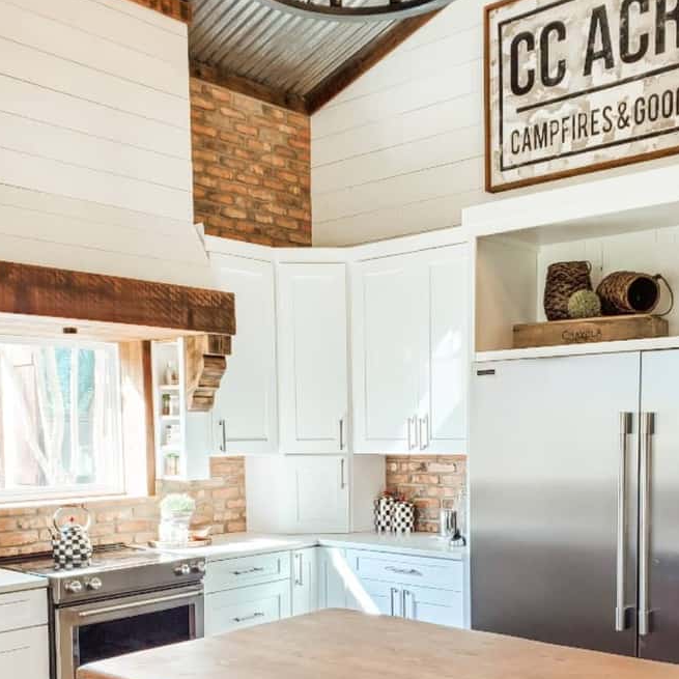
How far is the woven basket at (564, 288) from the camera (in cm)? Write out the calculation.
Edge pixels: (567, 261), (567, 319)
Actual size ≈ 28.0 cm
Apparent size = 319 − 261 = 58 px
Focal length ≈ 880 px
Depth = focal length × actual size ÷ apparent size = 880 × 28.0 ÷ 58 = 424.8 cm
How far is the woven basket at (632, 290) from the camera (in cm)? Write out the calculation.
Edge pixels: (596, 293), (661, 293)
Actual size ≈ 29.9 cm
Apparent size = 661 − 596 = 65 px
Depth = focal length × actual size ÷ apparent size = 880 × 29.9 ÷ 65 = 404.8 cm
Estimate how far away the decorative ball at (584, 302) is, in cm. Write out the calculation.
Edge pixels: (567, 304), (601, 304)
Actual size ≈ 15.8 cm
Apparent size = 601 − 567 = 34 px
Depth = focal length × actual size ÷ apparent size = 880 × 15.8 ÷ 34 = 408.9 cm
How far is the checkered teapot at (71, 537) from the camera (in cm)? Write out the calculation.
Edge pixels: (68, 505), (74, 568)
Actual size ≈ 30.0 cm
Apparent size = √((74 − 68)² + (568 − 505)²) = 63 px
Depth = focal length × actual size ÷ apparent size = 880 × 30.0 ÷ 63 = 419.0 cm
